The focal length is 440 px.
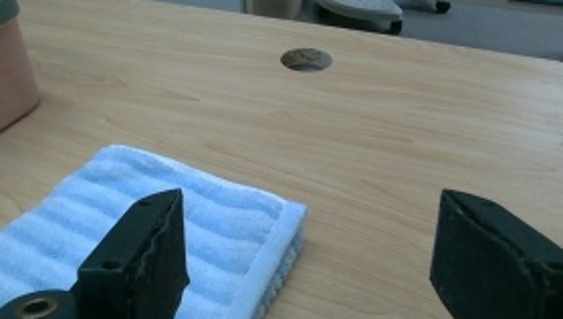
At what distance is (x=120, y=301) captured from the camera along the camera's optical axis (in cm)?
6.5

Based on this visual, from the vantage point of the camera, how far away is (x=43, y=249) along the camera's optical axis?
22.3cm

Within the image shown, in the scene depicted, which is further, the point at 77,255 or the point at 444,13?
the point at 444,13

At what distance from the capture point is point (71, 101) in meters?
0.369

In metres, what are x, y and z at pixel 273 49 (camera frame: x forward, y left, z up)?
(0.447, 0.008, 0.109)

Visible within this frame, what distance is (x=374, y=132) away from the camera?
337 mm

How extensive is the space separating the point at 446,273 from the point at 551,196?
236 mm

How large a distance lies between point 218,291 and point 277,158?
0.405 feet

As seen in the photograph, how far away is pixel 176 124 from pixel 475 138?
8.94 inches

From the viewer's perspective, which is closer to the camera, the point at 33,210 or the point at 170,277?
the point at 170,277

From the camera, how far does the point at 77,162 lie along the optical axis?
12.04 inches

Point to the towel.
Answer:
(53,245)

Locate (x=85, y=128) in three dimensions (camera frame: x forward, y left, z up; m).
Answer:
(0.339, 0.152, 0.024)

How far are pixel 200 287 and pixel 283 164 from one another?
11.8cm

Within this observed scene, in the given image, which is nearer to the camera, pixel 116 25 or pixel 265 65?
pixel 265 65

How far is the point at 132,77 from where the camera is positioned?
402 mm

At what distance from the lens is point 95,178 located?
26.5cm

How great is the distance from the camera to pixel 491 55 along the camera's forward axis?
0.439 metres
